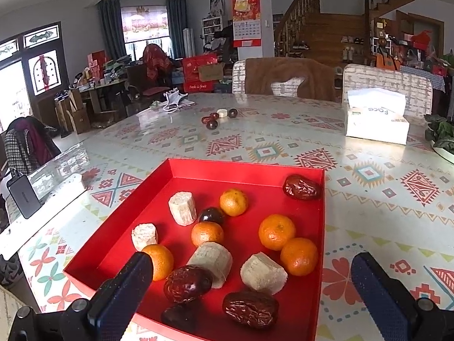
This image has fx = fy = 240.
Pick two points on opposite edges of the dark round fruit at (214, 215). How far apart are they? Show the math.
Real size ≈ 2.7 cm
Opposite edges: (201, 213), (224, 217)
Size in the image = sqrt((224 - 201)^2 + (217 - 213)^2) = 23 px
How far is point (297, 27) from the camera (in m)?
3.442
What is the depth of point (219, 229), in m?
0.230
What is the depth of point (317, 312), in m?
0.141
